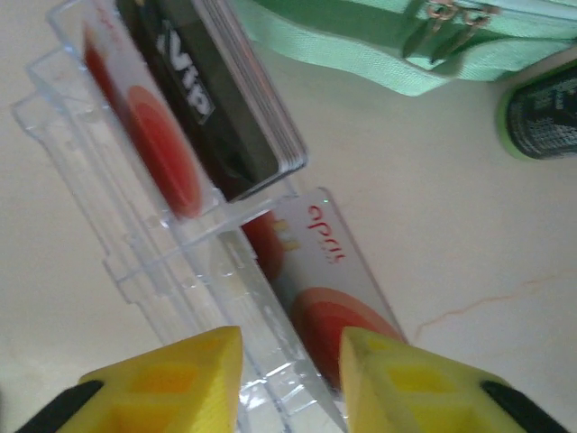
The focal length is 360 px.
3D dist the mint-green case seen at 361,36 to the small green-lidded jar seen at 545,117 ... 11.0 centimeters.
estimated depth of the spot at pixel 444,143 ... 21.7 centimeters.
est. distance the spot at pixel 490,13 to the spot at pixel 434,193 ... 10.4 centimeters.
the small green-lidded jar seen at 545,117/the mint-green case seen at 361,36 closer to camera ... The mint-green case.
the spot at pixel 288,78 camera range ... 20.8 centimeters.
